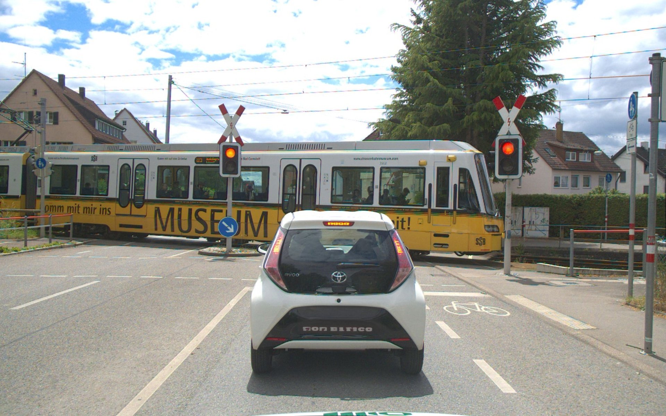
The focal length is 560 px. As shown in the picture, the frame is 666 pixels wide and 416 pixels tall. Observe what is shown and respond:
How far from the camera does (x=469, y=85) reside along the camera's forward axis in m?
27.9

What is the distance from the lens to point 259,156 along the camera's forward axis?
1976 cm

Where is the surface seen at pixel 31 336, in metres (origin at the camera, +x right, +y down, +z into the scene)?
(-3.54, 1.44, 6.44)

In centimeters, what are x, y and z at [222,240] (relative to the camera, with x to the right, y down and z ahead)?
(-424, 126, 2044)

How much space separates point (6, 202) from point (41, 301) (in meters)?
18.6

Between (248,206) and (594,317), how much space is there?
13.8 m

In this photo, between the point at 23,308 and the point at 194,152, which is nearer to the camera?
the point at 23,308

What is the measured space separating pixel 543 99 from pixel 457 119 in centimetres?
418

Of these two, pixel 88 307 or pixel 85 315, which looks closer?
pixel 85 315

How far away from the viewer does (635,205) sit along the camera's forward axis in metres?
24.9

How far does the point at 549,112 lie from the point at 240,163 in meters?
15.3

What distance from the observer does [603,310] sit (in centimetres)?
853

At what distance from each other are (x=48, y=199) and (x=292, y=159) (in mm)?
11496

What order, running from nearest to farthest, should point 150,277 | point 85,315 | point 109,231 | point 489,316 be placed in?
1. point 85,315
2. point 489,316
3. point 150,277
4. point 109,231

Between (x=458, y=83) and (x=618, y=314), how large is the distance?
20.2 metres

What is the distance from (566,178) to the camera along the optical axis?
58.8 m

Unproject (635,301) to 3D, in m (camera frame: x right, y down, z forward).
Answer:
(4.74, 1.48, 8.94)

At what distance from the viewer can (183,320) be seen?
24.2 feet

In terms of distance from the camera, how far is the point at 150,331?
661cm

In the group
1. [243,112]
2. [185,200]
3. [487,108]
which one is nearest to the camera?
[243,112]

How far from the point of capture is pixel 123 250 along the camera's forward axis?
1827 centimetres

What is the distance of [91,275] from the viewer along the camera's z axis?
12022 millimetres

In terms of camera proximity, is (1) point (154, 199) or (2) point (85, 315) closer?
(2) point (85, 315)
